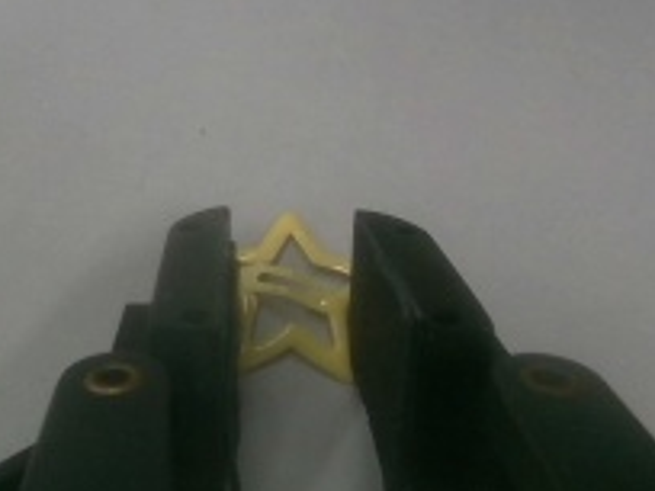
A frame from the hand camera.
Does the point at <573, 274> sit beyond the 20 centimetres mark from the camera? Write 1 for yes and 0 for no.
0
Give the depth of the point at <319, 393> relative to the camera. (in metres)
The depth is 0.095 metres.
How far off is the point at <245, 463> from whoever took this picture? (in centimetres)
Looks like 10.2 centimetres.
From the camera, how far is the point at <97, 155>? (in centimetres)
12.0 centimetres.
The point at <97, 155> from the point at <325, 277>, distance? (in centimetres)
Estimated: 5.0 centimetres.
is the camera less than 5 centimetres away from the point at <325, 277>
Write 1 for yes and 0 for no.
0
